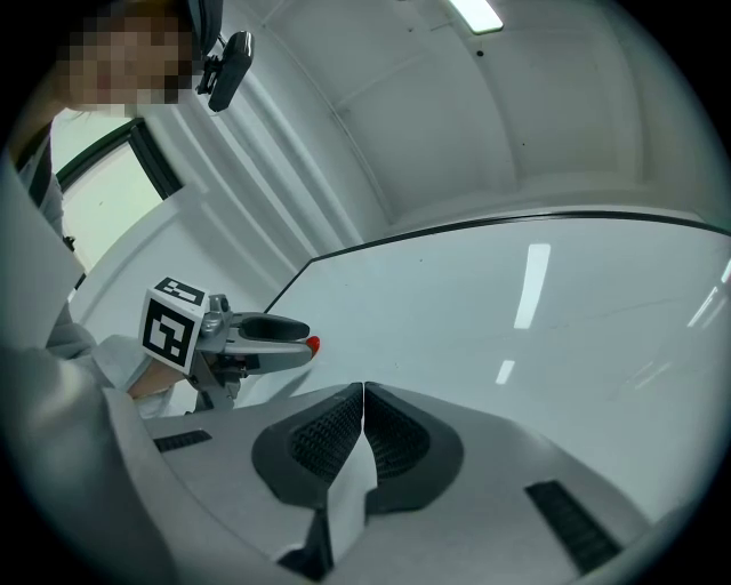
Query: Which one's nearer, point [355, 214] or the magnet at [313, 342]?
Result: magnet at [313, 342]
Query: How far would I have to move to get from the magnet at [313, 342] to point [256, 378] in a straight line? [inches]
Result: 5.7
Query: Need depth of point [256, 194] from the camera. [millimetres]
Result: 851
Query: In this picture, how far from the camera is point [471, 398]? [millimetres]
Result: 109
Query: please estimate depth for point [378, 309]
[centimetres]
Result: 23.2
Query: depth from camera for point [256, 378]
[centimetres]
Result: 25.1
